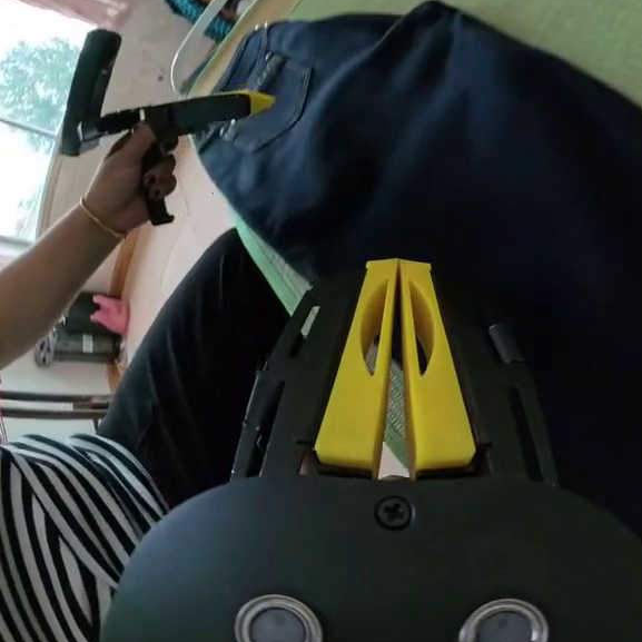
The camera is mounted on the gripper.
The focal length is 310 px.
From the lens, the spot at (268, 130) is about 376 millimeters away.
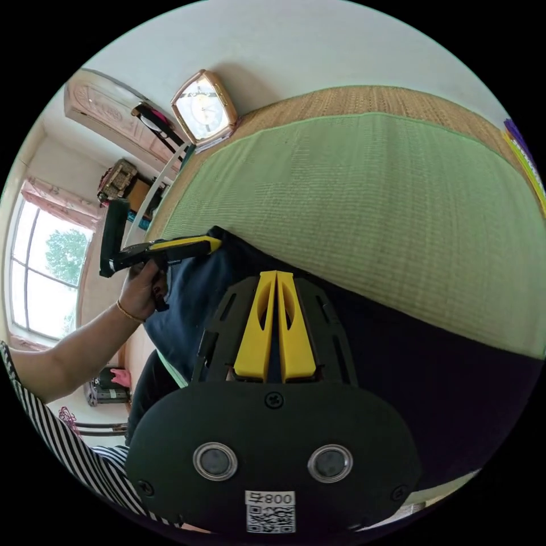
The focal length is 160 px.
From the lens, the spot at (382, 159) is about 204 millimeters away.
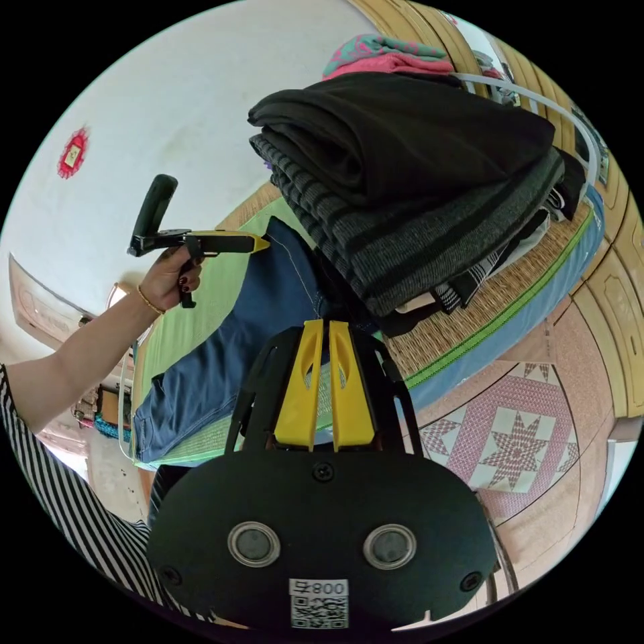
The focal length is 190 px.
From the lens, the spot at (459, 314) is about 252 millimeters away.
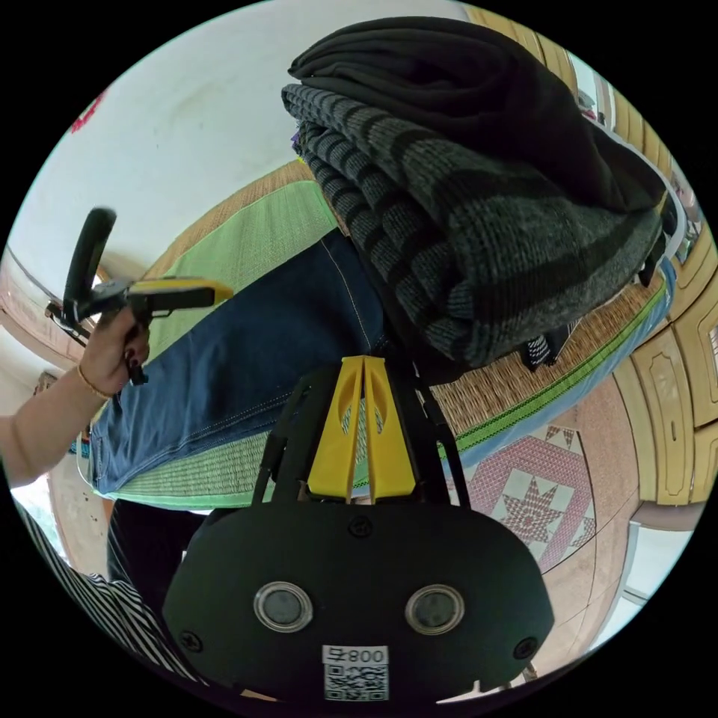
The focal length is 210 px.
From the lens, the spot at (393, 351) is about 240 millimeters away.
